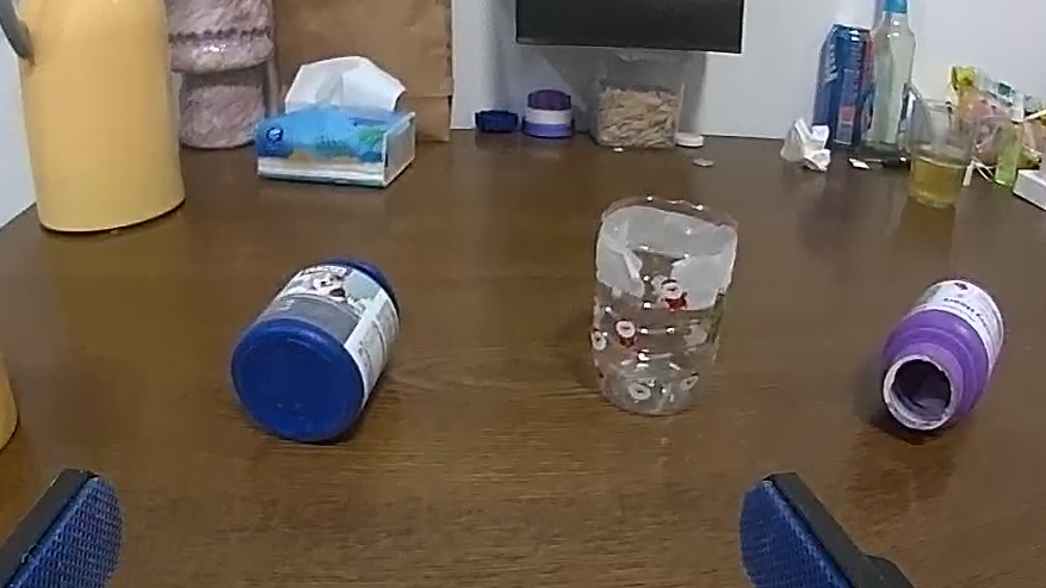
Q: Robot gripper fingers open to 10 centimetres: is the blue-lidded jar narrow enough to fit between them?
A: Yes
Q: The blue-lidded jar is where the purple bottle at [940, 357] has to end up. Which way does it move, left or right?
A: Left
